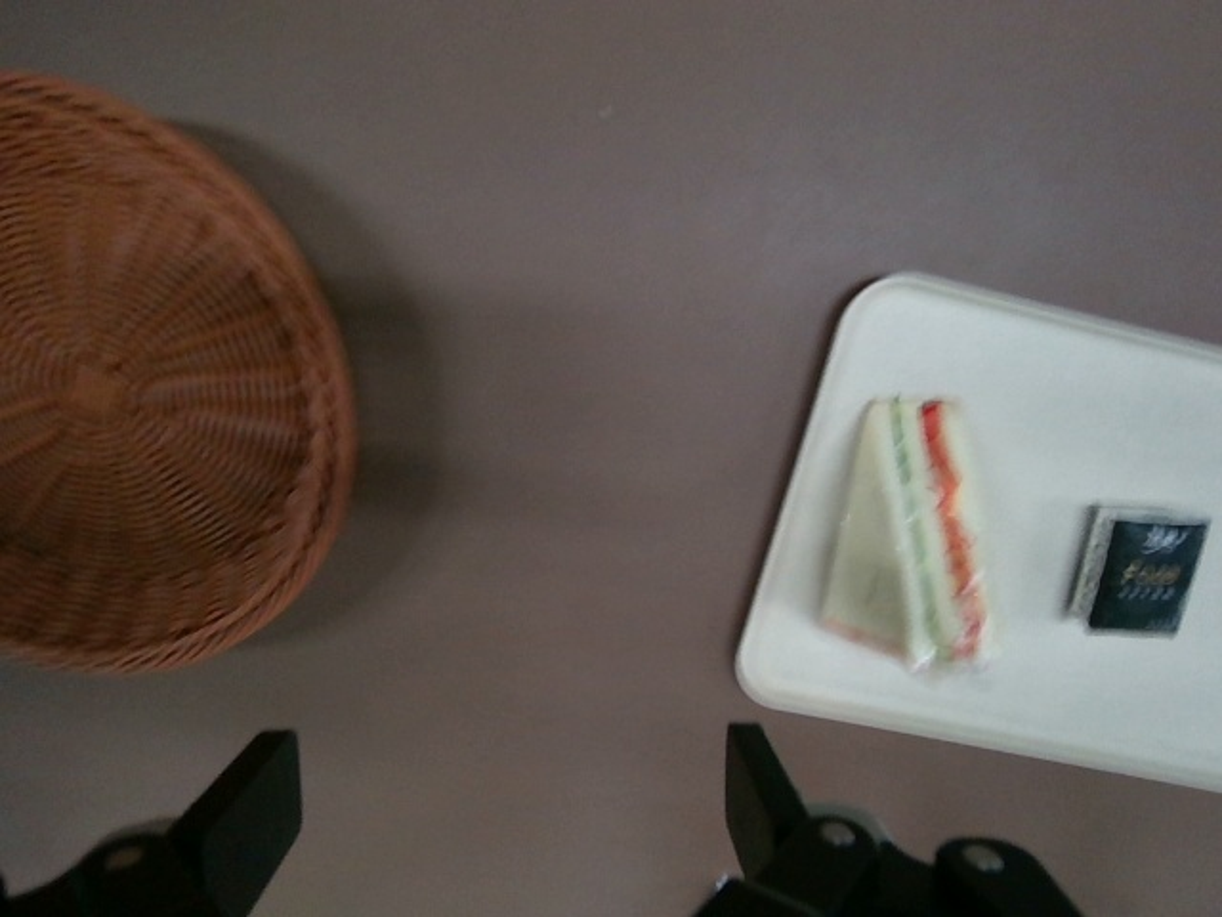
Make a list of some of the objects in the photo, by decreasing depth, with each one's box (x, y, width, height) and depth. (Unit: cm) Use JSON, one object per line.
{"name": "white tray", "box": [737, 275, 485, 516], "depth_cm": 41.3}
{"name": "small black packet", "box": [1069, 506, 140, 128], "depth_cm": 41.0}
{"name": "brown wicker basket", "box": [0, 73, 355, 598], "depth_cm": 39.6}
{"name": "wrapped sandwich", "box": [823, 397, 172, 272], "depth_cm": 36.2}

